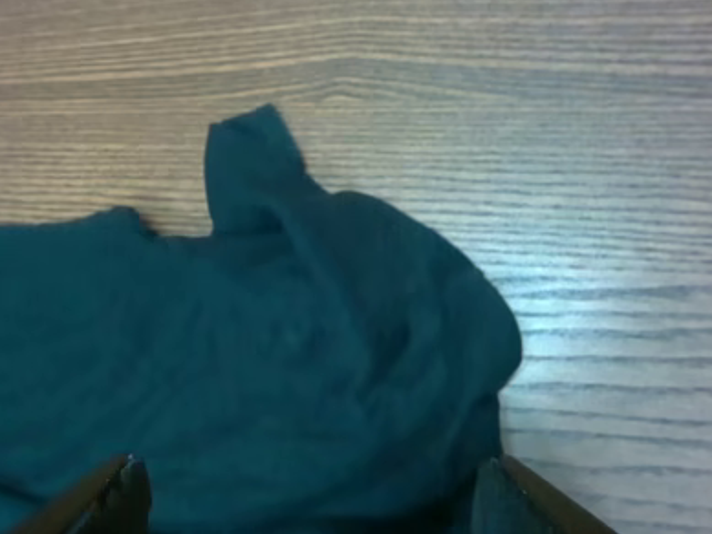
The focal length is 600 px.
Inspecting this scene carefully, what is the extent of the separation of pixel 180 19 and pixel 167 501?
0.25 meters

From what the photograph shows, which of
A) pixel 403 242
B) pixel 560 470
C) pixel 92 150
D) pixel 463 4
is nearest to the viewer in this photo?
pixel 560 470

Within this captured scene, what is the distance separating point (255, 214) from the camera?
0.27m

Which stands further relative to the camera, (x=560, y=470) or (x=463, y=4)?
(x=463, y=4)

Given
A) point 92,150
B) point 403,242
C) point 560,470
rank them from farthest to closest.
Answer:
point 92,150, point 403,242, point 560,470

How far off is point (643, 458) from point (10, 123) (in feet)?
1.17

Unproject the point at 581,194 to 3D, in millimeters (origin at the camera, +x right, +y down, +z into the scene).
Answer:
(92, -30, 253)

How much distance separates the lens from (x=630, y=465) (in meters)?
0.23

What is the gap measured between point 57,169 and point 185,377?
0.14 meters

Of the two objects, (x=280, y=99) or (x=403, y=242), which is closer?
(x=403, y=242)

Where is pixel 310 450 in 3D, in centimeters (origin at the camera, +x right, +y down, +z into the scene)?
(-2.0, 7.7, 24.9)

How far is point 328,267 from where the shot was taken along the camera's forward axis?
0.26m

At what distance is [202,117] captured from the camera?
0.30 metres

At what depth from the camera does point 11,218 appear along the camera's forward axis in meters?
0.31

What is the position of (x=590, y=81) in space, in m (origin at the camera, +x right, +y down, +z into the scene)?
(0.100, -0.080, 0.263)

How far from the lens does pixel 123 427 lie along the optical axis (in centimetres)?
26.9

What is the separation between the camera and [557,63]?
0.27m

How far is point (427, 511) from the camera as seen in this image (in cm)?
23.5

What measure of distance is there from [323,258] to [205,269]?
6.2 cm

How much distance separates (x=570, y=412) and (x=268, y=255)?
14.2 centimetres

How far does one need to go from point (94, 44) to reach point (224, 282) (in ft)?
0.55

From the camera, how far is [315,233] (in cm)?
25.7

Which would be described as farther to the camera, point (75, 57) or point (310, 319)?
point (75, 57)
